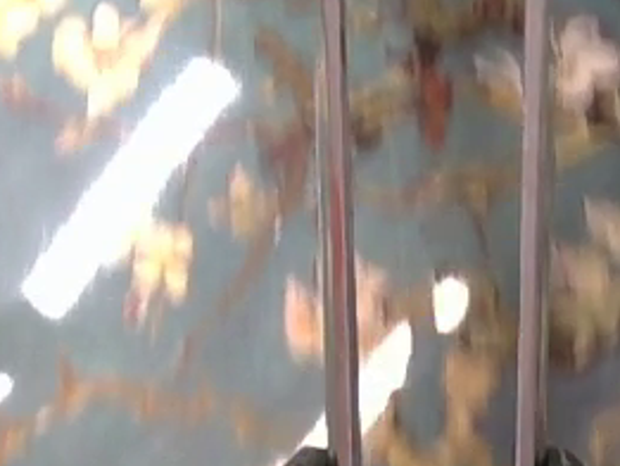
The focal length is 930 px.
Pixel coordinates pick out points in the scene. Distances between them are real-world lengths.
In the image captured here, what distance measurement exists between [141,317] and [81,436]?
0.092 ft

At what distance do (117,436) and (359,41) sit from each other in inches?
3.74

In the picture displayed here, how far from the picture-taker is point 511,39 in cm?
18.5

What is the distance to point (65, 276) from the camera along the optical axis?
0.20 metres

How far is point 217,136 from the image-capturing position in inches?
7.80

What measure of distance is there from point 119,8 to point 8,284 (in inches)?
2.43

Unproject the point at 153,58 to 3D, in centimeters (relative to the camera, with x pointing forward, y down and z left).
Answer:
(20.3, -3.5, 3.1)

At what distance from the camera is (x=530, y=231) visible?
181 mm

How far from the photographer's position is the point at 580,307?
0.582 feet

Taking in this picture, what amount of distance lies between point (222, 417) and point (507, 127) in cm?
8.2

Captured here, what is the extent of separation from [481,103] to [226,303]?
0.07m

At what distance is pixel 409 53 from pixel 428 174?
2.4 cm

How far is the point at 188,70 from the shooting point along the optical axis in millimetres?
201

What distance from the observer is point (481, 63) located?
0.19 meters

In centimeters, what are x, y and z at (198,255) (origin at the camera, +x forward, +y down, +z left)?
(19.7, 0.5, 2.2)

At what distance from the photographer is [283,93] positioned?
0.641 feet

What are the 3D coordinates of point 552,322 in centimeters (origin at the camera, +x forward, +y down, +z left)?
(17.8, 1.7, -4.8)

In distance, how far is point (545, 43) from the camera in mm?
182
